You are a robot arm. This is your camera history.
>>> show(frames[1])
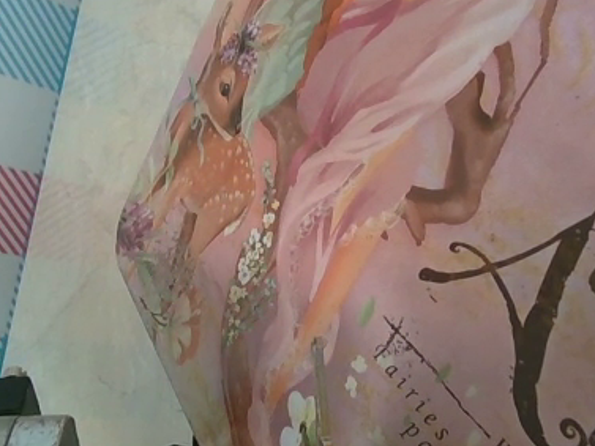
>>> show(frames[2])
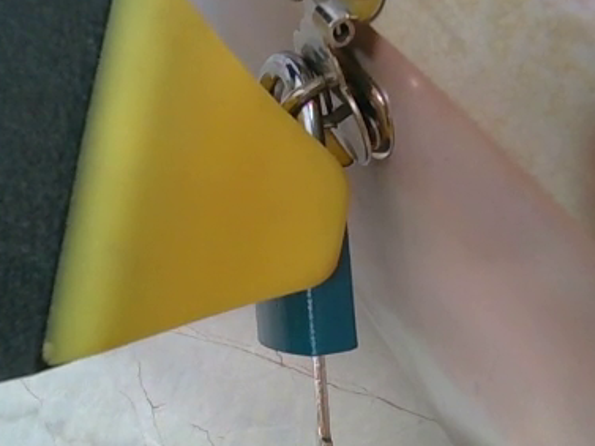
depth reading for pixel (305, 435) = 6.3 in
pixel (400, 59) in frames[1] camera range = 4.4 in
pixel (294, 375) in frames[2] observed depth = 6.7 in
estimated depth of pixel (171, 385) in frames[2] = 7.0 in
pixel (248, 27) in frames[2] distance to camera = 5.3 in
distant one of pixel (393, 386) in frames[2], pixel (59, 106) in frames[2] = Pixel (393, 386) in frames[2]
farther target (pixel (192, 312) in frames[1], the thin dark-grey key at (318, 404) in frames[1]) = Pixel (192, 312) in frames[1]
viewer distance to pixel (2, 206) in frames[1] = 25.2 in
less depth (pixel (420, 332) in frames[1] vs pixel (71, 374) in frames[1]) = Pixel (420, 332) in frames[1]
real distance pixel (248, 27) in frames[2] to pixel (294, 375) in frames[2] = 3.6 in
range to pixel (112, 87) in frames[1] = 19.1 in
